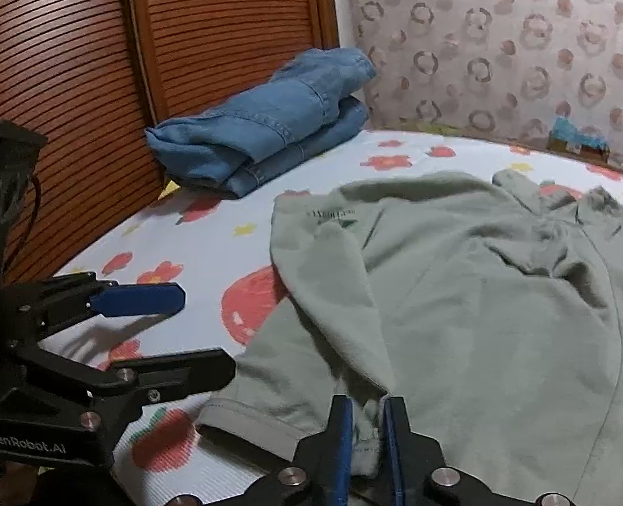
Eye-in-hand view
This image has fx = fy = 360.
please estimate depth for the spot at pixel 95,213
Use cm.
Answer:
Roughly 76.0 cm.
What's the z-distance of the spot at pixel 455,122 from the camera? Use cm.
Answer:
Roughly 199.3 cm.
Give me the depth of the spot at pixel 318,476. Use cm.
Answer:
Roughly 8.2 cm.
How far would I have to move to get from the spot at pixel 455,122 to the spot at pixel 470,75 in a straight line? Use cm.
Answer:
Roughly 31.2 cm.
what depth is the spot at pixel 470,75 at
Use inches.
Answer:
Roughly 70.6 in.
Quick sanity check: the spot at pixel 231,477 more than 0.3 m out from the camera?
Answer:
No.
